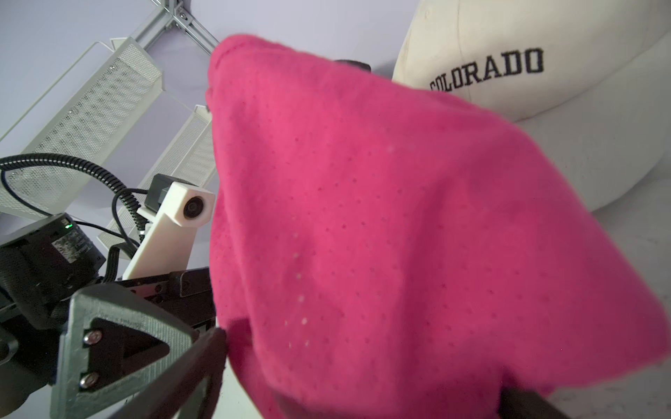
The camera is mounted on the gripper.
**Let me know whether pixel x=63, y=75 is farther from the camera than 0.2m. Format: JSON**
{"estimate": true}

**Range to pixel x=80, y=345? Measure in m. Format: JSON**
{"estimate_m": 0.132}

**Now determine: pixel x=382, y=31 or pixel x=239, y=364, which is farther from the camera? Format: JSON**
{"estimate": "pixel x=382, y=31"}

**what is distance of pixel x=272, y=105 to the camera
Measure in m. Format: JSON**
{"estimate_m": 0.075}

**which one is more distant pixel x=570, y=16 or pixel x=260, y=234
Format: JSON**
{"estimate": "pixel x=570, y=16"}

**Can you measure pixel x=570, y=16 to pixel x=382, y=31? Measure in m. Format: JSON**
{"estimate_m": 0.301}

